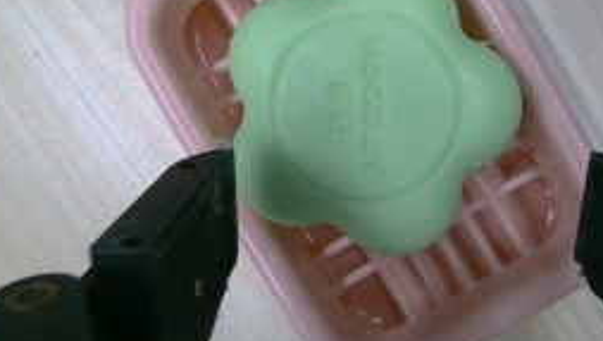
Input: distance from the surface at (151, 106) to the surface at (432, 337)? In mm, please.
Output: 107
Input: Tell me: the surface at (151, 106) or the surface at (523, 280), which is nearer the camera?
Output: surface at (523, 280)
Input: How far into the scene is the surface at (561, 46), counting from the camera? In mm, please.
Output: 144
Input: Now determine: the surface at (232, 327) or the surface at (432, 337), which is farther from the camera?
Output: surface at (232, 327)
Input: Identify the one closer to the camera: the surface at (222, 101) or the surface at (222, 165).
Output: surface at (222, 165)
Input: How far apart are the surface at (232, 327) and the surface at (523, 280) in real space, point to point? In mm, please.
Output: 91
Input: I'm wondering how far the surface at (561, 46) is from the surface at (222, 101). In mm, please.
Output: 99
